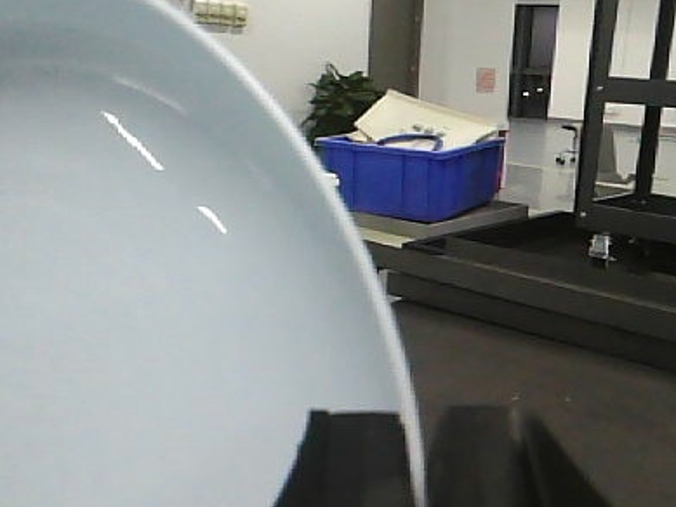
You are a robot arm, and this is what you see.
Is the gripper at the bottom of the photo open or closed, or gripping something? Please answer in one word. Gripping
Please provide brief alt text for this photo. Pale dish close to a robot gripper's camera indoors
please estimate depth for the blue bin near (410, 176)
I need it in inches. Digits only. 72.2
Could you estimate how far the spot at pixel (105, 301) is from the camera? I need it in inches. Digits only. 6.7
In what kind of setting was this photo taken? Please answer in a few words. An indoor workspace with white walls
